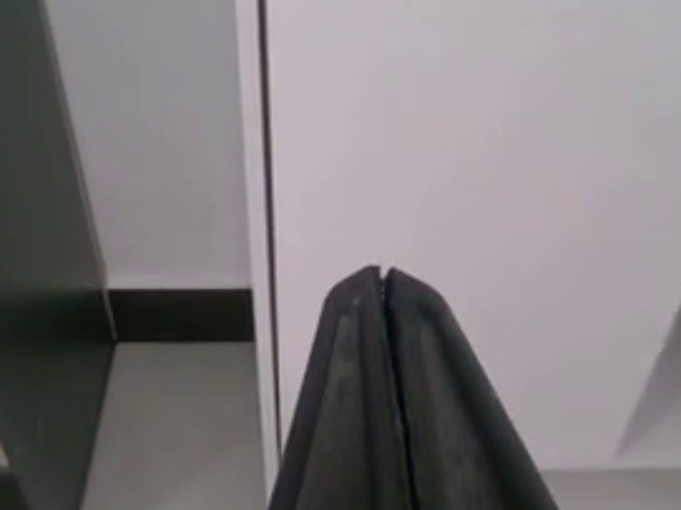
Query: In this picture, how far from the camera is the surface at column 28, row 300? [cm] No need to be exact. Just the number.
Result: 57
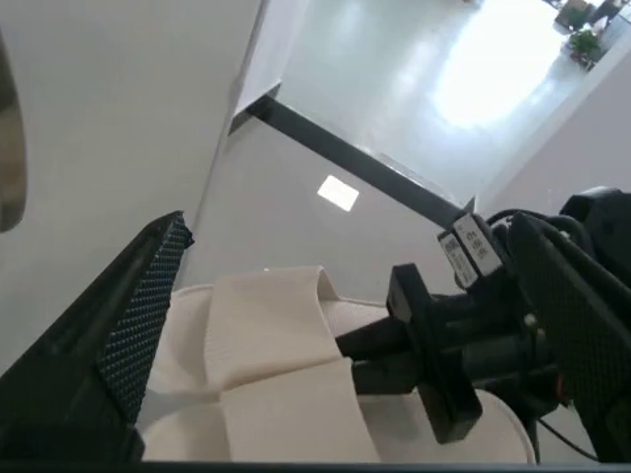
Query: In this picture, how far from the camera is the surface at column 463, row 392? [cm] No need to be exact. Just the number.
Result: 24
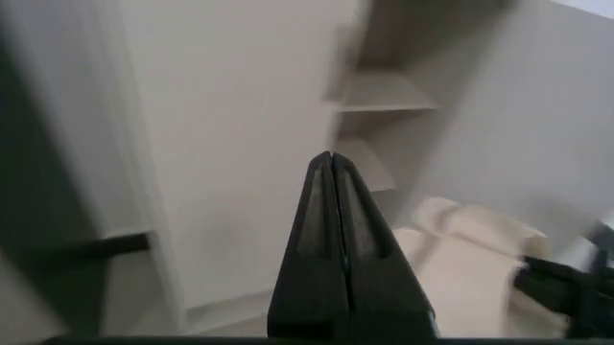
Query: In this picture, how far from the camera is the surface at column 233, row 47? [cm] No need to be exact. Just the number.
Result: 31
